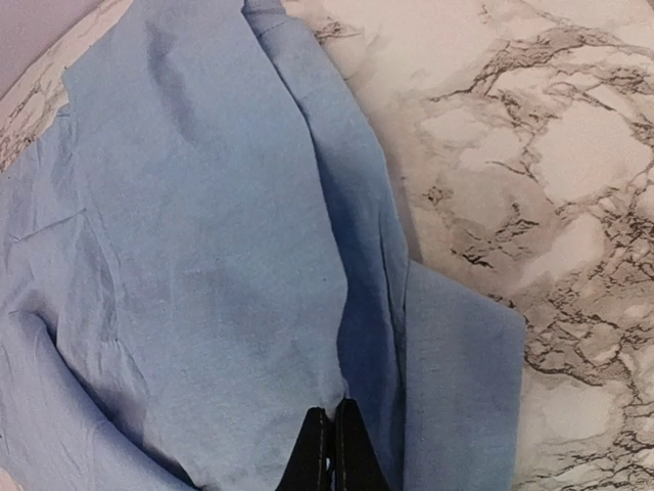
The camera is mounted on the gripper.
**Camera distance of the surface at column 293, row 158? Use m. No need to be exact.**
0.14 m

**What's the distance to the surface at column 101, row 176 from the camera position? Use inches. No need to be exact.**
8 in

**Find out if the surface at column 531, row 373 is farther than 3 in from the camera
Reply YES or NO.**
YES

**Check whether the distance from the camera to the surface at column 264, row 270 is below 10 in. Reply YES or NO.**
YES

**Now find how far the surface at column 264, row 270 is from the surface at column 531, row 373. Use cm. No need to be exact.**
11 cm

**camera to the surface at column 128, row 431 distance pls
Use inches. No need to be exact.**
6 in

